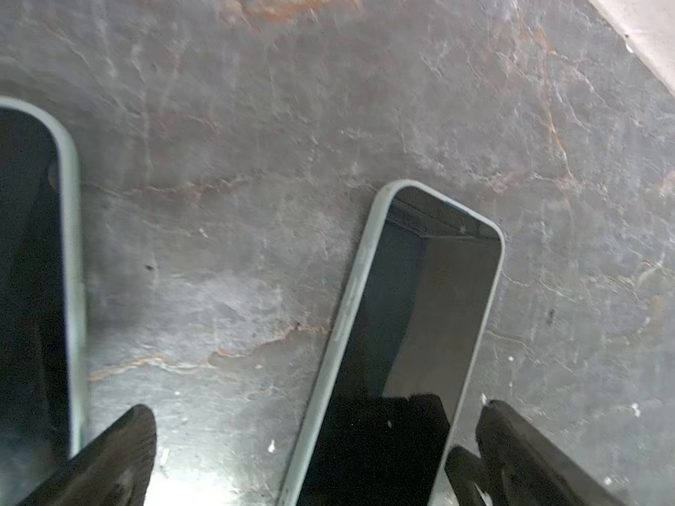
(1) Please identify which of the surface at (620, 319) and the surface at (176, 110) is nearest the camera.
Solution: the surface at (176, 110)
(2) I need the actual distance from the surface at (449, 98) to the surface at (620, 319), not the on-screen one.
Solution: approx. 8.0 inches
(3) How far is the surface at (117, 266) from where the picture was taken?
Solution: approx. 4.3 inches
(4) Estimate the camera's range to the surface at (449, 98).
Solution: approx. 6.5 inches
(5) Distance, the surface at (568, 14) to the surface at (302, 439)?
Solution: approx. 10.0 inches
(6) Camera-to-surface at (269, 133) range?
Solution: approx. 5.0 inches
(7) Camera distance of the surface at (568, 14)?
Solution: approx. 7.8 inches
(8) I need the actual distance from the surface at (269, 133) to the surface at (176, 110), not the on-screen one.
Solution: approx. 1.3 inches
